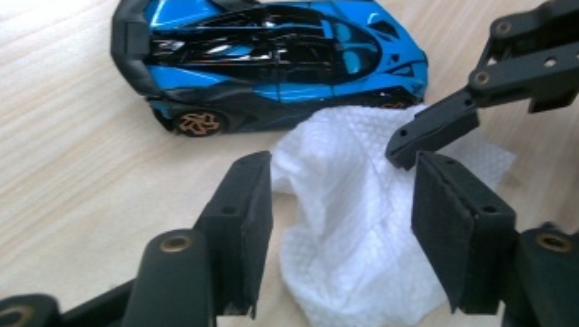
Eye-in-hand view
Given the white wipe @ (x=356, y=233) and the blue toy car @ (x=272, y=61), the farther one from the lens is the blue toy car.
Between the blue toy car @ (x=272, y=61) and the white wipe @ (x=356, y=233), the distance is 0.081 metres.
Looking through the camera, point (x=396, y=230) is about 0.138 metres away.
